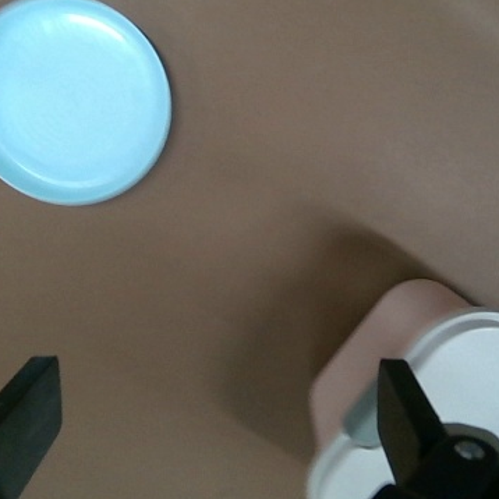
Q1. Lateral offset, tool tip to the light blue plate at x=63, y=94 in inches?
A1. 6.4 in left

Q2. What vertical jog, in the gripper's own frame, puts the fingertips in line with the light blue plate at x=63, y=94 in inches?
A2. 4.5 in up

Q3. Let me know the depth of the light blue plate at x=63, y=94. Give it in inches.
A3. 19.3 in

